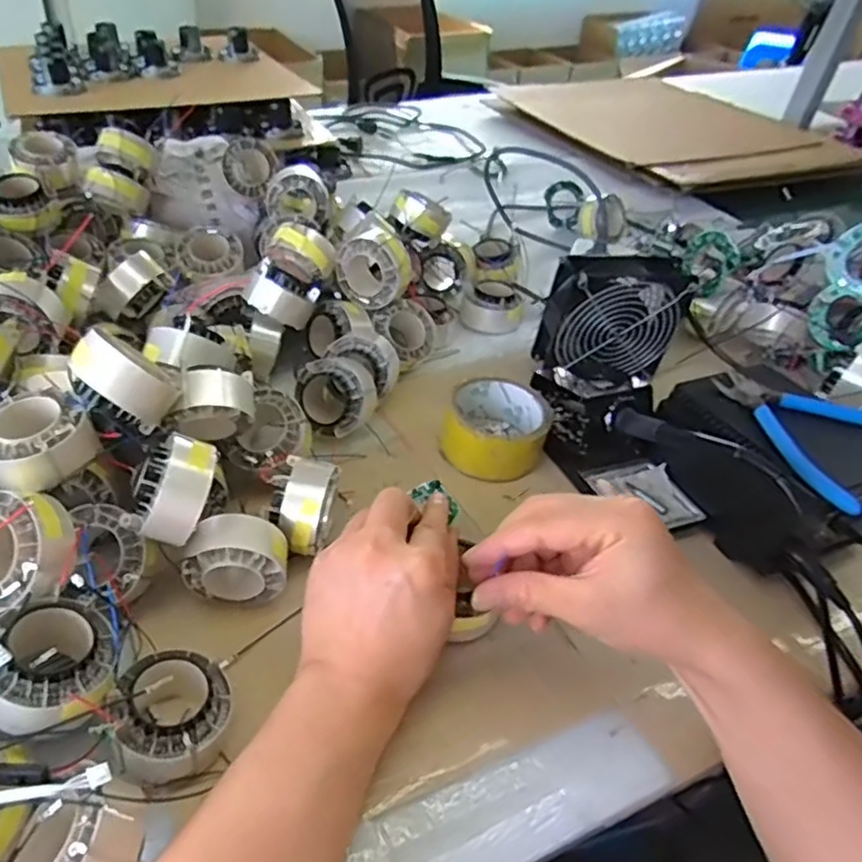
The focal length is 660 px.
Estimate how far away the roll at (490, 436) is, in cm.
56.1
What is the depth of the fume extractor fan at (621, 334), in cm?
63.2
